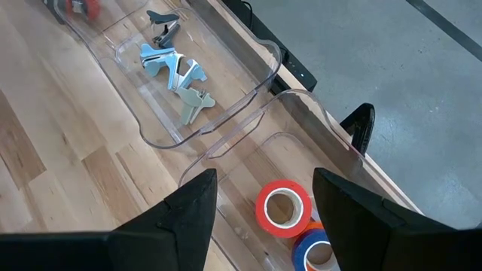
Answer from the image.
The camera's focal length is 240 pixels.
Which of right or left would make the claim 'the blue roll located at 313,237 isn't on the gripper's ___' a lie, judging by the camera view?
right
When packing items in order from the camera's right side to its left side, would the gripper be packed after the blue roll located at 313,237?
yes
